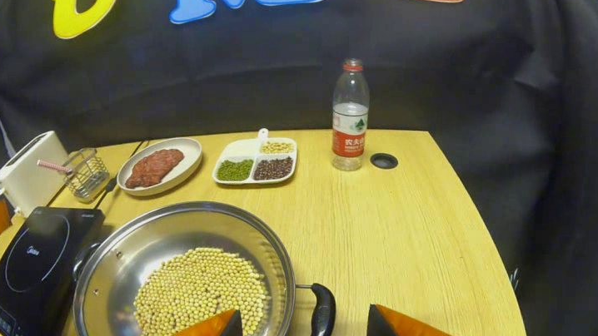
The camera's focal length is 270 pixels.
From this vantage point, how far off is the surface at (330, 37)? [cm] -> About 49.6 cm.
closest to cam between the pale wooden counter @ (429, 230) and the surface at (261, 195)? -> The pale wooden counter @ (429, 230).
Camera-to-surface at (433, 189) range? [cm] -> About 41.8 cm.
The surface at (406, 203) or the surface at (148, 114), which one's closer? -> The surface at (406, 203).
Could you check which is nearer to the camera, the surface at (194, 79) or the surface at (246, 5)? -> The surface at (246, 5).
Tell me how far it is between the pale wooden counter @ (429, 230) and the surface at (433, 189). [cm] -> About 10.8 cm.
